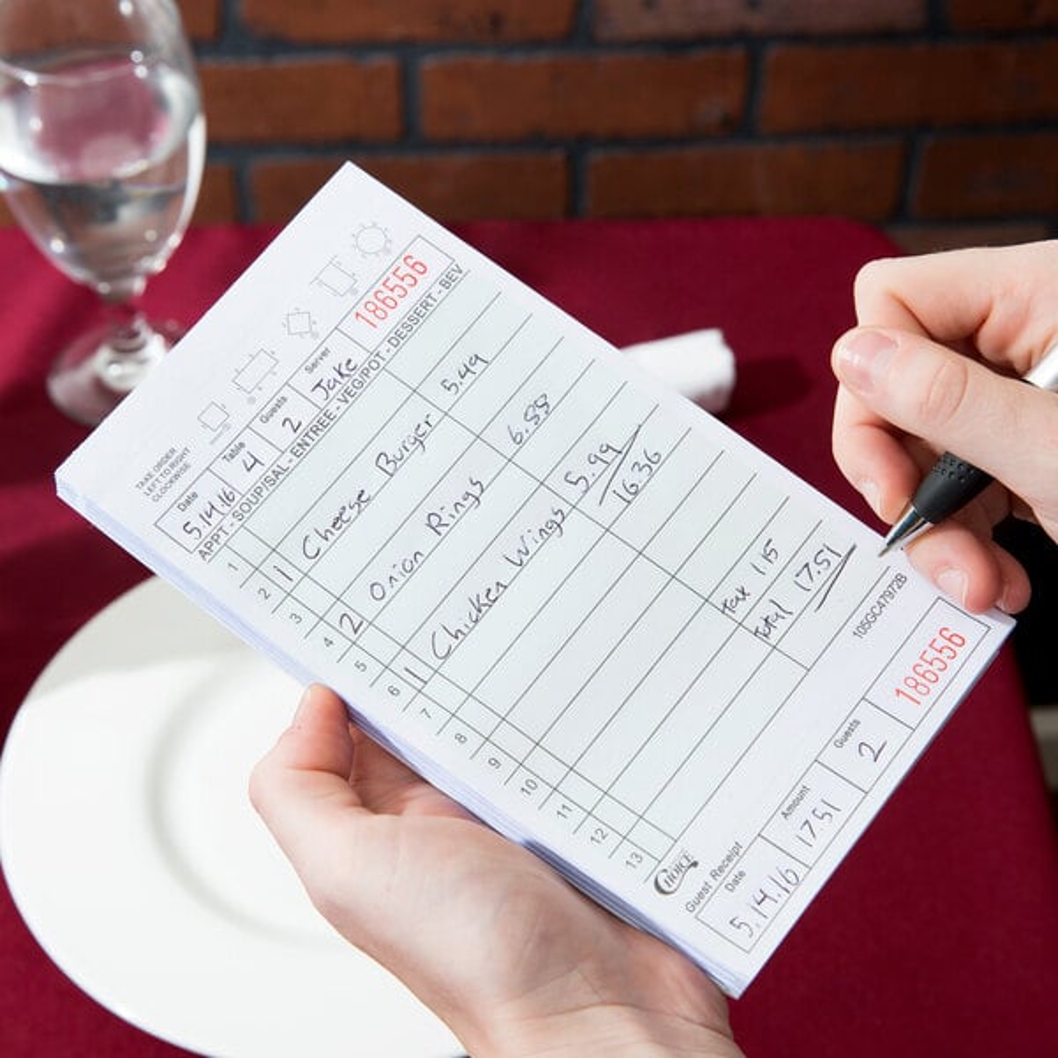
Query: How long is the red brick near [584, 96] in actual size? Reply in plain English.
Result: The object referred to as the red brick near [584, 96] is roughly 0.20 meters long.
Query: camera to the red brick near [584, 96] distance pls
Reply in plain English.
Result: In this image, the depth of the red brick near [584, 96] is roughly 1.44 meters.
